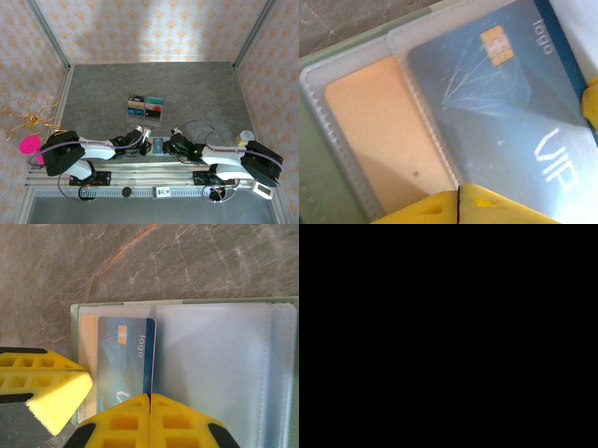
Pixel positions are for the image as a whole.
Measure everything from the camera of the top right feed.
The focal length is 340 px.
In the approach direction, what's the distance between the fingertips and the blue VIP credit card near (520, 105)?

2.3 centimeters.

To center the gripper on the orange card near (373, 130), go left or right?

Left.

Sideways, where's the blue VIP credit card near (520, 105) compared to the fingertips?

Right: 1.7 centimeters.

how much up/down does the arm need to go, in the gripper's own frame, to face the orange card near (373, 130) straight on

Up: 2.2 centimeters.

